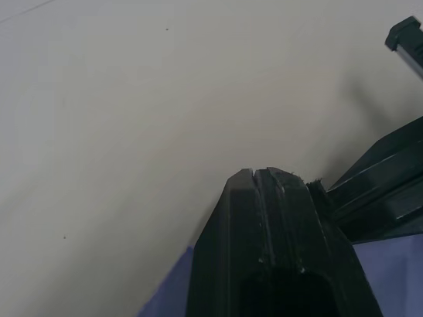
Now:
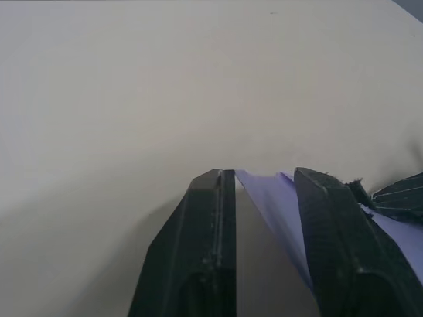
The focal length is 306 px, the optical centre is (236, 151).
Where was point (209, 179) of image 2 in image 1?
on the gripper
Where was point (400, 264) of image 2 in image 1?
on the gripper
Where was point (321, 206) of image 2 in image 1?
on the gripper
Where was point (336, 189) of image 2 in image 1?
on the gripper
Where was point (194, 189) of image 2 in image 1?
on the gripper
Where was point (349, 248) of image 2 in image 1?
on the gripper
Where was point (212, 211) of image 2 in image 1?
on the gripper
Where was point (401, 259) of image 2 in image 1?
on the gripper
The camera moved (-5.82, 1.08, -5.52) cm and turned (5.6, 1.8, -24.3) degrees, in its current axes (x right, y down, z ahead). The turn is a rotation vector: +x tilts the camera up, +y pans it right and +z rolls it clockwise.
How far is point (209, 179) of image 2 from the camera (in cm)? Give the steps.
In image 1: it moves with the camera, so can't triangulate
Depth: about 8.0 cm
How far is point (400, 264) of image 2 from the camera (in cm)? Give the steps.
In image 1: it moves with the camera, so can't triangulate
Depth: about 6.0 cm
